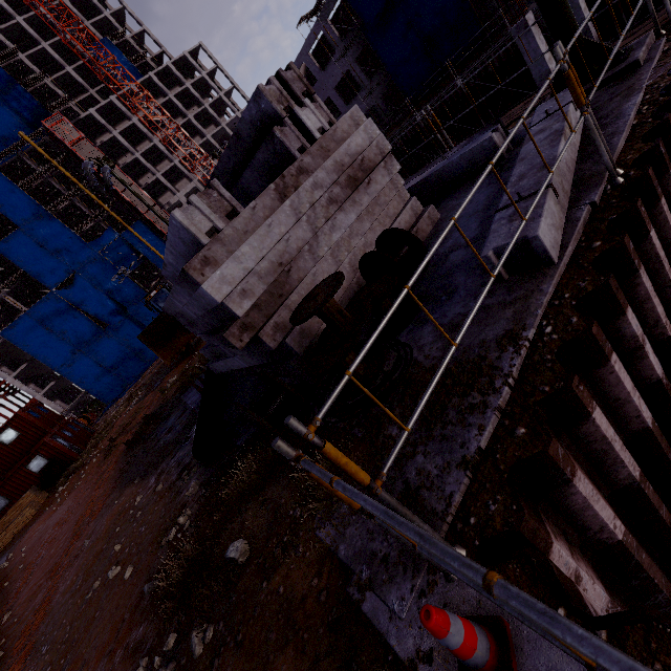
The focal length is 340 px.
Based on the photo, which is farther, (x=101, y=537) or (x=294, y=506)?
(x=101, y=537)

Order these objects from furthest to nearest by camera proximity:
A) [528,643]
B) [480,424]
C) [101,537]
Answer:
[101,537] > [480,424] > [528,643]

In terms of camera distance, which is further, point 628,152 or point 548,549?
point 628,152

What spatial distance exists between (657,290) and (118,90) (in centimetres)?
7825

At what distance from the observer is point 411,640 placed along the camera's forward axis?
6.08 feet

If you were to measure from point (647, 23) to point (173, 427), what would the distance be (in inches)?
547

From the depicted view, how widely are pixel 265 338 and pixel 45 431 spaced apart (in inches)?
1151

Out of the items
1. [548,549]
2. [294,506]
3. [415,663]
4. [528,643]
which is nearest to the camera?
[528,643]

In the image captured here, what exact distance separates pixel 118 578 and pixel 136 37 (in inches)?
3337

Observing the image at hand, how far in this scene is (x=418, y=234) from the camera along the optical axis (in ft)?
19.6

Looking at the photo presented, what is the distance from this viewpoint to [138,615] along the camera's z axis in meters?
4.02

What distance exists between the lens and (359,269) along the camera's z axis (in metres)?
5.38

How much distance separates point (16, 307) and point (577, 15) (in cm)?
6716

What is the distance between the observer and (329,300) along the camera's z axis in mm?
3697

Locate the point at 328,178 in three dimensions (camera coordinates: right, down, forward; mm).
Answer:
(-103, -2372, 5078)

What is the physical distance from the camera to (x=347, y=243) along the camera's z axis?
5293 millimetres

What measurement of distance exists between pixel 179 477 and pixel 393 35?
35566 millimetres

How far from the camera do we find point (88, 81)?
58.0m

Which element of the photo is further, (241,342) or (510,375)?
(241,342)

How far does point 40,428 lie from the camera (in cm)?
2428

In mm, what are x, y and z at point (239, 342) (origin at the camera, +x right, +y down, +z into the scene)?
(-1267, 90, 4430)

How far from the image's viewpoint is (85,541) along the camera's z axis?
7523 millimetres

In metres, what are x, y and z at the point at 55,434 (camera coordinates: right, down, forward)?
(-20.22, 7.14, 24.19)
